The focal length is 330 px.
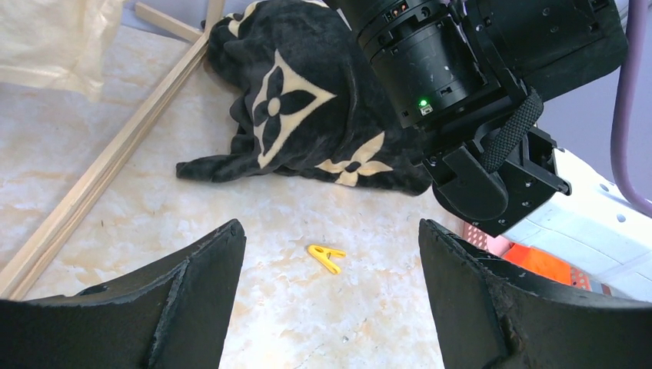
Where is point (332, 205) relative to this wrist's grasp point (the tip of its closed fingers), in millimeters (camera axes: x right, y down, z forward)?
(2, 16, 406)

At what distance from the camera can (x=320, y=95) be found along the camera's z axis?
16.89 inches

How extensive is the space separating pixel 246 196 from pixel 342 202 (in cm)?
16.3

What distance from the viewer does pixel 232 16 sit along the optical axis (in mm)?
580

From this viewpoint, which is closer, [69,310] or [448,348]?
[69,310]

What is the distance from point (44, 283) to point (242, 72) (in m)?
0.371

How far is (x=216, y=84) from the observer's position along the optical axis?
591mm

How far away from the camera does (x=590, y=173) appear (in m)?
0.222

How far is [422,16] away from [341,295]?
38.4 cm

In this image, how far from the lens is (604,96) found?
30.84 inches

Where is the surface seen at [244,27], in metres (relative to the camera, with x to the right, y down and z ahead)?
(-0.143, -0.258, 0.542)

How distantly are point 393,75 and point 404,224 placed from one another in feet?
1.430

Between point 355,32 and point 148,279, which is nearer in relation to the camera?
point 148,279

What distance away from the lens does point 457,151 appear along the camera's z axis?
0.194 meters

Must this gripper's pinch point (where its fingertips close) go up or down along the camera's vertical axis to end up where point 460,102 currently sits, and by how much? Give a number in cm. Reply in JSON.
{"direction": "up", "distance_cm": 6.7}

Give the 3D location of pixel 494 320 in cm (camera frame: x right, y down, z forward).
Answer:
(4.0, 3.3, 8.1)

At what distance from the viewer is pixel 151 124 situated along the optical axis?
483 millimetres

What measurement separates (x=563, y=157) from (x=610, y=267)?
3.19 inches

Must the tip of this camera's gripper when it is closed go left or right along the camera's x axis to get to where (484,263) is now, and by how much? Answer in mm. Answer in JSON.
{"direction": "right", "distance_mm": 43}

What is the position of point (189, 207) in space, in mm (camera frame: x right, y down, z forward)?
(-192, 32, 447)

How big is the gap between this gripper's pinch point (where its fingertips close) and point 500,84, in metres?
0.124

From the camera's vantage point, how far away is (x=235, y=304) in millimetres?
406

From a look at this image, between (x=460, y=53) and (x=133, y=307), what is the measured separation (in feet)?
0.642

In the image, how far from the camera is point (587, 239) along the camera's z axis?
0.703ft

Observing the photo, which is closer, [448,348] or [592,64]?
[448,348]

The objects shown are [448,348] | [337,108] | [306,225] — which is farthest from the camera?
[306,225]

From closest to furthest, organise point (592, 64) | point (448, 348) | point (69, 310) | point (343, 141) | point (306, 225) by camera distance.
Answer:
point (69, 310) < point (448, 348) < point (592, 64) < point (343, 141) < point (306, 225)
